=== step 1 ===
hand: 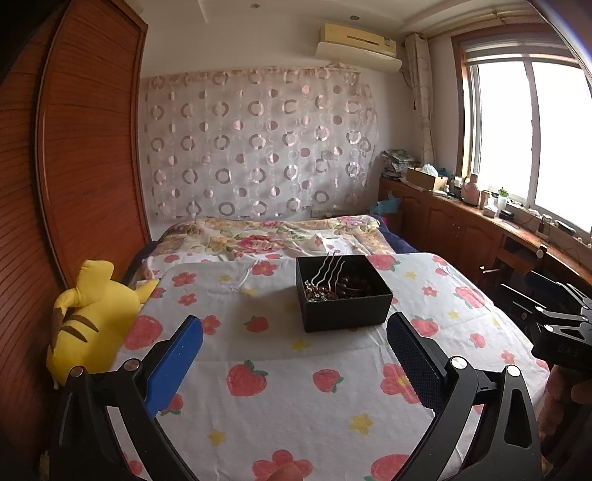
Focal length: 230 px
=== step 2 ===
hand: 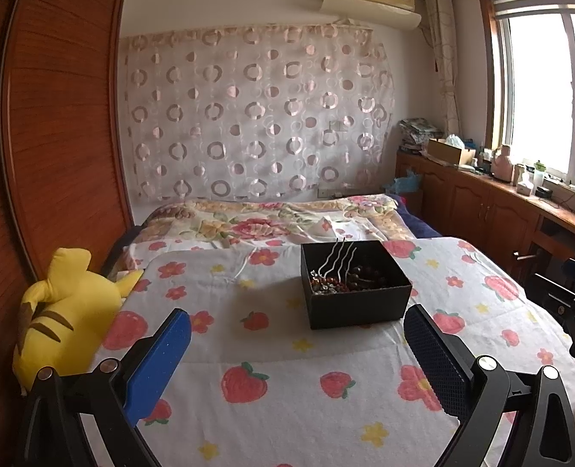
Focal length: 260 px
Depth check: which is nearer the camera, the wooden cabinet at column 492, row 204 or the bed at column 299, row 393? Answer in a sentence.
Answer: It looks like the bed is nearer.
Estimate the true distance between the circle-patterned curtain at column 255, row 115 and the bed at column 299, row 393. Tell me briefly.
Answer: Somewhere around 2039 mm.
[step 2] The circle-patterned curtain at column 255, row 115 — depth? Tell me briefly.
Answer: Roughly 1929 mm.
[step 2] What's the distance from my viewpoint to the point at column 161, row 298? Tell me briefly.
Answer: Maybe 365 mm.
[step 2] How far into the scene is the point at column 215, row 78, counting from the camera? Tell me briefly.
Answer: 1751 mm from the camera.
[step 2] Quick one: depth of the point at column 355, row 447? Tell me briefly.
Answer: Estimated at 169 mm.
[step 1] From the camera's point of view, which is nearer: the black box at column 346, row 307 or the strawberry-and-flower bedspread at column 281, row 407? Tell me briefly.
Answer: the strawberry-and-flower bedspread
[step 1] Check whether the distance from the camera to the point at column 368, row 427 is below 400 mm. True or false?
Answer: True.
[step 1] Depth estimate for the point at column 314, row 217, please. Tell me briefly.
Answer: 2299 mm, roughly.
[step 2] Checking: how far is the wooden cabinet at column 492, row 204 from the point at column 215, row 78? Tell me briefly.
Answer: About 2124 mm, straight-line.
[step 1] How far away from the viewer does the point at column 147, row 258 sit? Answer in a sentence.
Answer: Its depth is about 912 mm.
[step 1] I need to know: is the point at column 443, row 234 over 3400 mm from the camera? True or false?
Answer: False.
